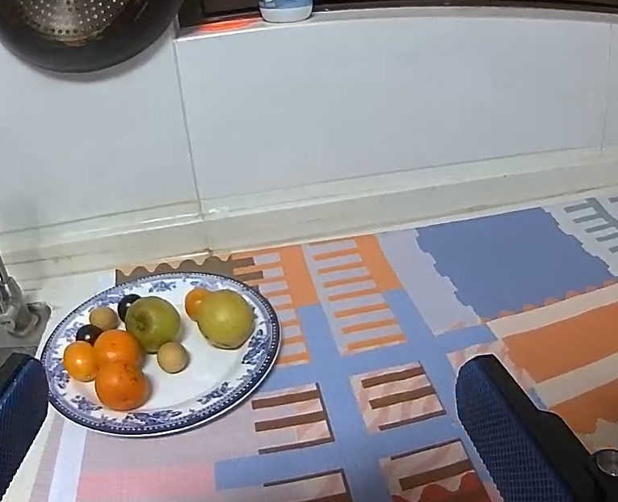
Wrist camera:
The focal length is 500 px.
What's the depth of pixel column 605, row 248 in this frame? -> 52.0cm.
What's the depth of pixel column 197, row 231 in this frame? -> 56.0cm.
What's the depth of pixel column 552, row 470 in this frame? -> 7.1cm.
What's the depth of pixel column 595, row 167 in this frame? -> 64.0cm.
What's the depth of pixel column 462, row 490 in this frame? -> 29.0cm.
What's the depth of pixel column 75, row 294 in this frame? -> 51.2cm.
